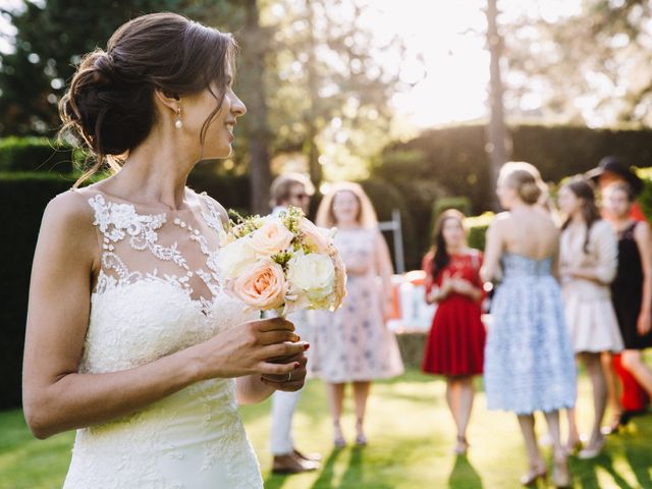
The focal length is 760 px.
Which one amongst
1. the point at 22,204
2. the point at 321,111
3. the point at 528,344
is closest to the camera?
the point at 528,344

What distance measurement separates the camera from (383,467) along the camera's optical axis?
579cm

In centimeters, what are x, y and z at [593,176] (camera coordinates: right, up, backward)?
(252, 64, -714)

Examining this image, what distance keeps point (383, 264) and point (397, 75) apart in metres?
11.9

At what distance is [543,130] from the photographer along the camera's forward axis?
21531 mm

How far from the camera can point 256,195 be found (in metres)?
15.1

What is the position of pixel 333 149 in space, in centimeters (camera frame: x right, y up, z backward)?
(23, 286, -2270)

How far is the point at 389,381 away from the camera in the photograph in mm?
9391

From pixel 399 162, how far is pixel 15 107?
9.59 metres

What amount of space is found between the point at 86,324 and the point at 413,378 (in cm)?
810

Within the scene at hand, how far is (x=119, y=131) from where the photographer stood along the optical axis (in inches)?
77.5

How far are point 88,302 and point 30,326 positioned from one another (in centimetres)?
14

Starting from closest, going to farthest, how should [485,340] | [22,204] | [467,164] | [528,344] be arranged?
1. [528,344]
2. [485,340]
3. [22,204]
4. [467,164]

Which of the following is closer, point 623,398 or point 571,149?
point 623,398

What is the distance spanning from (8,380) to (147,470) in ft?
24.9

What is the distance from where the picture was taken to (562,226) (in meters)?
6.41

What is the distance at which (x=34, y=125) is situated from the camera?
16469mm

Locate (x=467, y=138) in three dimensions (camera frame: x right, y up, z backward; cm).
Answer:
(393, 297, -2109)

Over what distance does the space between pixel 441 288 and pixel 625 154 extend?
17137mm

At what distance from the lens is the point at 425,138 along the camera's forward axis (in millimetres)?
21125

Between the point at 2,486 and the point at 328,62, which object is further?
the point at 328,62

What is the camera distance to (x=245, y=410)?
8117 millimetres

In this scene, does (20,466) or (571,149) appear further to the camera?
(571,149)
